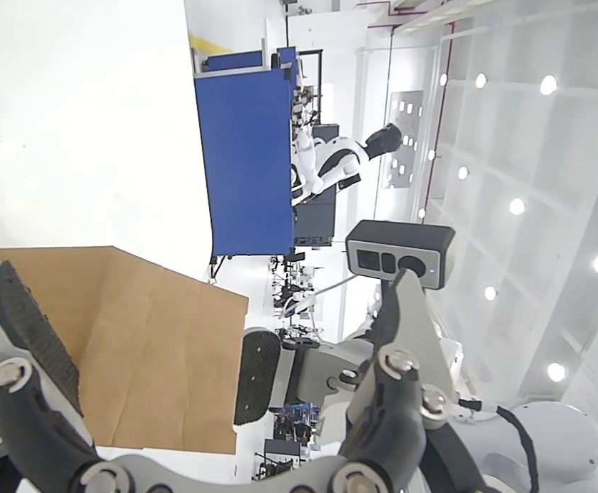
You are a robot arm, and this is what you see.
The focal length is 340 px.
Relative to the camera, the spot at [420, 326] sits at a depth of 11 centimeters.
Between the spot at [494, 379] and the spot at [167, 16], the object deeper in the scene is the spot at [494, 379].
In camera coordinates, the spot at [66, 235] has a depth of 21 centimeters.
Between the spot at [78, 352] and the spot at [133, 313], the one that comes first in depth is the spot at [78, 352].
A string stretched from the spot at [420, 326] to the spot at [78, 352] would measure 12 centimeters.
